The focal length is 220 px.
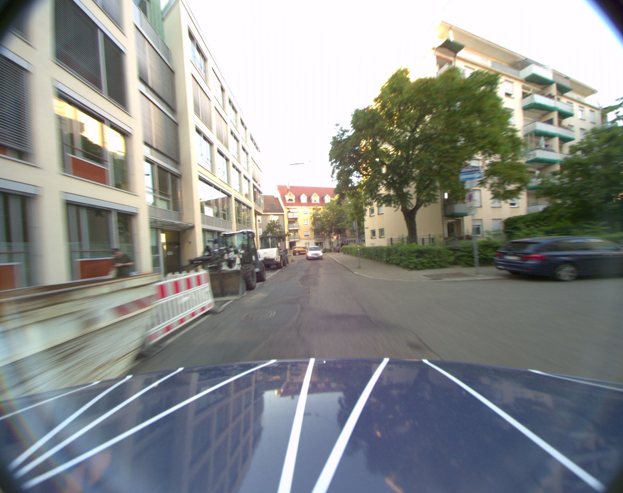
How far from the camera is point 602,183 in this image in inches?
469

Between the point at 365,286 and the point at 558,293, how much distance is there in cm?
541

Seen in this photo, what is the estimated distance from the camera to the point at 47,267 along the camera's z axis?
5771mm

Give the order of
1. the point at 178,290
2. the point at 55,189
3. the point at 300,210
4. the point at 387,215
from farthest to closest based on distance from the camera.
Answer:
the point at 300,210 > the point at 387,215 > the point at 55,189 > the point at 178,290

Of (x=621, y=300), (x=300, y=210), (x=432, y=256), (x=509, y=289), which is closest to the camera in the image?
(x=621, y=300)

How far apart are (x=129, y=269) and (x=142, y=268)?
80.3 inches

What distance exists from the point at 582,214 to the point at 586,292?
12.1m

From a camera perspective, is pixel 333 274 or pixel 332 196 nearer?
pixel 333 274

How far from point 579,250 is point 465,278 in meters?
3.27

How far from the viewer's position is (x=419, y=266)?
1087 cm

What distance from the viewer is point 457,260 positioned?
11.3 m

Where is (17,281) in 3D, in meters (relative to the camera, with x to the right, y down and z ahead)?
(-7.16, 0.79, 5.31)

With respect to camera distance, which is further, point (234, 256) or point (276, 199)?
point (276, 199)

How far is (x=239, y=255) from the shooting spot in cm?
878

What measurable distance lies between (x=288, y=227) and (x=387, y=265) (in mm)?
41949

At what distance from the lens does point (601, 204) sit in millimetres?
12750

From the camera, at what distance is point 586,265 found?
696 centimetres

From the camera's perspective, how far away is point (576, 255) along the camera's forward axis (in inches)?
279

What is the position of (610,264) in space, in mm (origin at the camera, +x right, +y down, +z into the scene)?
(9477, 481, 6958)

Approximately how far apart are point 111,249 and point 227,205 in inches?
497

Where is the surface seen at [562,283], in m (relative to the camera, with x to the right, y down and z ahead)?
(7.87, 1.08, 6.90)

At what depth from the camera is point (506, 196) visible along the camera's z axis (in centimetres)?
1190

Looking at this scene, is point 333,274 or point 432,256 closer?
point 432,256
